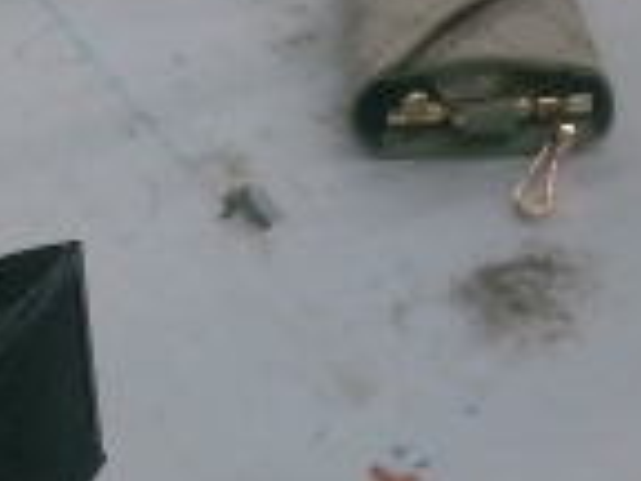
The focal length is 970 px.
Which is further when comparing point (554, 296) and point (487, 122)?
point (487, 122)

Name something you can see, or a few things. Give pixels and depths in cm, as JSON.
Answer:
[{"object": "beige key pouch", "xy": [474, 24], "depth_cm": 23.1}]

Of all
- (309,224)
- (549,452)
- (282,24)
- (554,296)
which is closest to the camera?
(549,452)

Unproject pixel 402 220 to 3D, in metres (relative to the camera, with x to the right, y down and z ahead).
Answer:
(0.019, -0.004, 0.221)

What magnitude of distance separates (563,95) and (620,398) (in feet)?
0.271

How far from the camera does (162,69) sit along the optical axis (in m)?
0.272

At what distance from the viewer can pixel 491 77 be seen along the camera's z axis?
22.7cm

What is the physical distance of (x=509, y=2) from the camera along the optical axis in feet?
0.783

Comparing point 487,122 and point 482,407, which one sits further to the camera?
point 487,122

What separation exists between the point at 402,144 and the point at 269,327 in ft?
0.206

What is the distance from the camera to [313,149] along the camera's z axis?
24.2cm

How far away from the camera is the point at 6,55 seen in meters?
0.281

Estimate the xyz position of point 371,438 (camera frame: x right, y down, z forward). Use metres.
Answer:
(0.010, 0.037, 0.178)

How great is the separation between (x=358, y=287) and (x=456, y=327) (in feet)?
0.076

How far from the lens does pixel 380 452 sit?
17.5cm

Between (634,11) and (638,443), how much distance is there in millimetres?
155

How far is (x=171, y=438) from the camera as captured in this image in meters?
0.180

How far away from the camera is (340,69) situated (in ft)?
0.879
